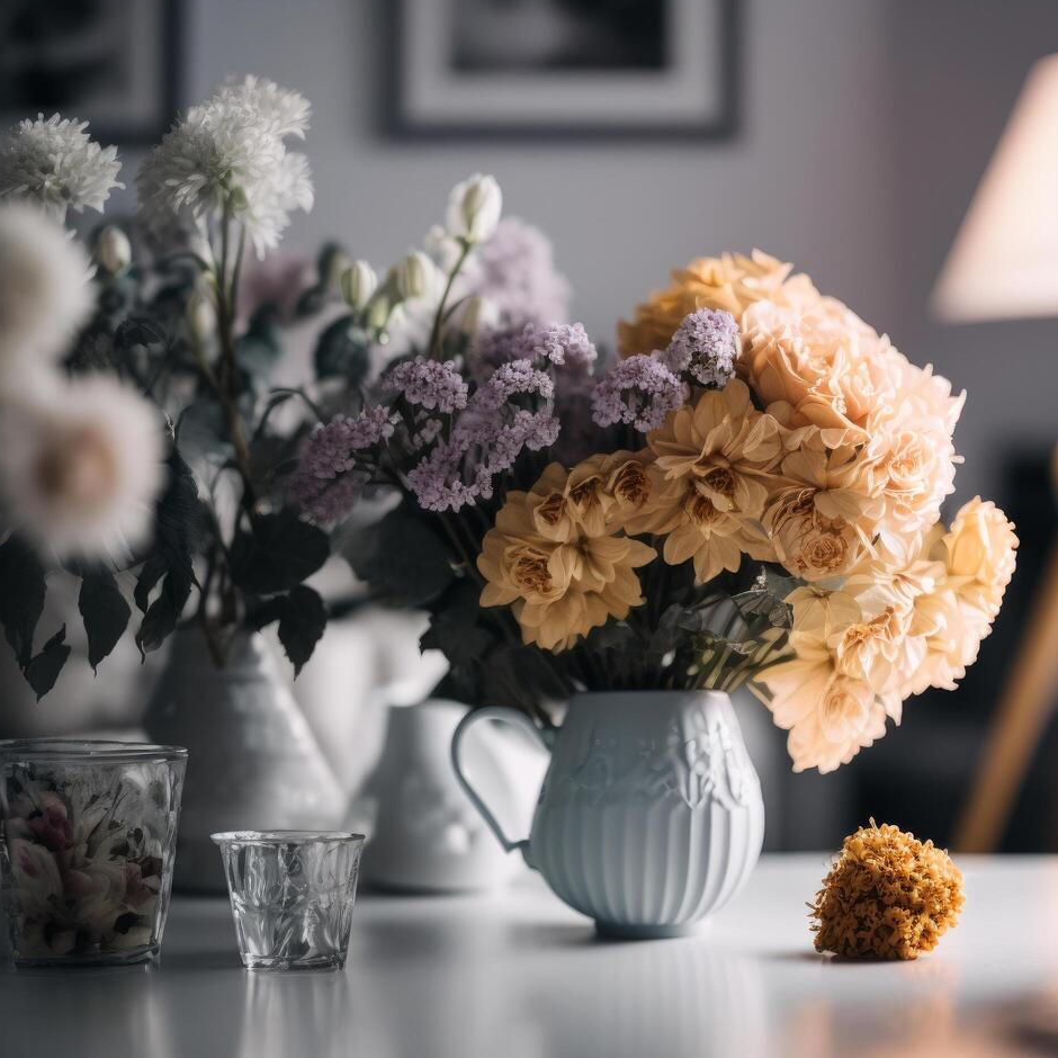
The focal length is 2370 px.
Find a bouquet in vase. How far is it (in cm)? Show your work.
Pixel: (670, 501)
Opposite edges: (328, 422), (1007, 575)
Span in the image = √((1007 − 328)² + (575 − 422)²) = 696 px
Actual span ≈ 31.0 cm
Depth = focal length × actual span / span in the image = 2370 × 31.0 / 696 = 105.6 cm
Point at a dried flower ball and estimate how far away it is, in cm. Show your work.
Pixel: (886, 896)
Opposite edges: (809, 928), (957, 867)
Span in the image = √((957 − 809)² + (928 − 867)²) = 160 px
Actual span ≈ 7.0 cm
Depth = focal length × actual span / span in the image = 2370 × 7.0 / 160 = 103.7 cm
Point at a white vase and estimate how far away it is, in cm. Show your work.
Pixel: (639, 807)
Opposite edges: (483, 708), (749, 877)
Span in the image = √((749 − 483)² + (877 − 708)²) = 315 px
Actual span ≈ 14.3 cm
Depth = focal length × actual span / span in the image = 2370 × 14.3 / 315 = 107.6 cm
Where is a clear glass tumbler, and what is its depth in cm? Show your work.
Pixel: (292, 896)
Opposite edges: (278, 830), (306, 969)
Span in the image = √((306 − 278)² + (969 − 830)²) = 142 px
Actual span ≈ 6.0 cm
Depth = focal length × actual span / span in the image = 2370 × 6.0 / 142 = 100.1 cm
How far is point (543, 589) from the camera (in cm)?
102.8
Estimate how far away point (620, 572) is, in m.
1.04
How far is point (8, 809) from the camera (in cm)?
101.3
